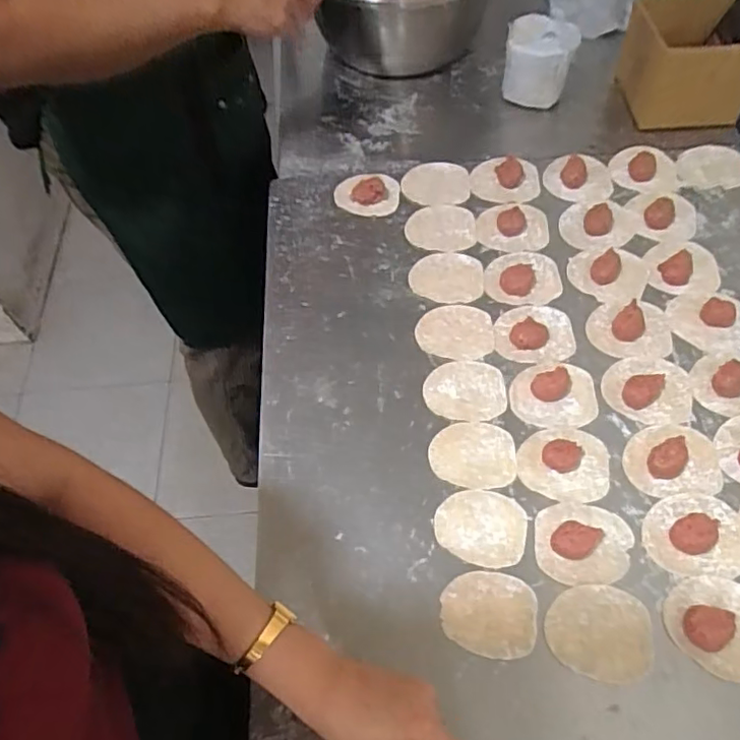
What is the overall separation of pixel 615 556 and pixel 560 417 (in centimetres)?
14.3

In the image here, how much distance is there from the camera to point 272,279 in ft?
2.264

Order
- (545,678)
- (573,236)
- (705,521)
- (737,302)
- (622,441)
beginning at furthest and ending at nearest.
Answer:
1. (573,236)
2. (737,302)
3. (622,441)
4. (705,521)
5. (545,678)

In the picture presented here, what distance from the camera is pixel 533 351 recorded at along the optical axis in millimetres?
610

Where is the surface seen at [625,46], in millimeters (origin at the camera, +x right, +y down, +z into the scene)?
(354, -439, 865)

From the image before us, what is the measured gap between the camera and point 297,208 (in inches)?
29.24

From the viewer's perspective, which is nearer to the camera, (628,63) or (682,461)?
(682,461)

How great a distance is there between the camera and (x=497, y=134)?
0.812 metres

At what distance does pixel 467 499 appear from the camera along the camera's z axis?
0.525 m

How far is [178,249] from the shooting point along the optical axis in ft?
3.062

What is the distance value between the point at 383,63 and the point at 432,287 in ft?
1.216

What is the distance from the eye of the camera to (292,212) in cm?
74.0

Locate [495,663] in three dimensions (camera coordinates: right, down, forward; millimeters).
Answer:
(100, 233, 443)

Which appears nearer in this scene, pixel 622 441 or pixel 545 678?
pixel 545 678

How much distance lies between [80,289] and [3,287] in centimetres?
18.0

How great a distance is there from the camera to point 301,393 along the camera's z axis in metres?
0.603

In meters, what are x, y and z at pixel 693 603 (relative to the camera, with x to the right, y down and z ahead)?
(0.268, 0.192, 0.457)

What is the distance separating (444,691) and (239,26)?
0.666 m

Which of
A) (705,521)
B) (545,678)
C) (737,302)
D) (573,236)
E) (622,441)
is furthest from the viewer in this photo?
(573,236)

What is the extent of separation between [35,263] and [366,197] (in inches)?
47.93

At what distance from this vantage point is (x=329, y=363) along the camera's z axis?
2.050ft

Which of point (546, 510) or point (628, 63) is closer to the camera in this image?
point (546, 510)

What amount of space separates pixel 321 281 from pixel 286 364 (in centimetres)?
11.8
